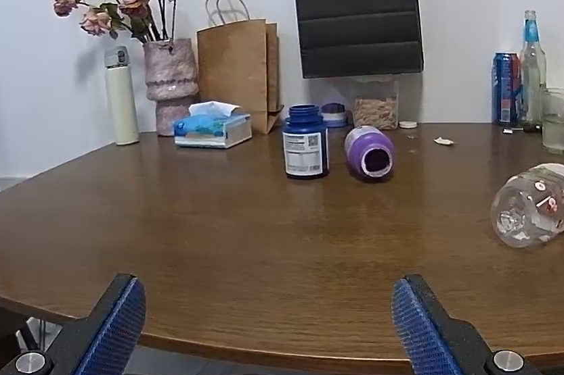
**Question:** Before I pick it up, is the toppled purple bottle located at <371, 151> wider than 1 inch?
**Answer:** Yes

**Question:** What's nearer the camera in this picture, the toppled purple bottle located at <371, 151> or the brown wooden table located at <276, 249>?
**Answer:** The brown wooden table

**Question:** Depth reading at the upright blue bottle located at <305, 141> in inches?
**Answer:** Roughly 22.6 inches

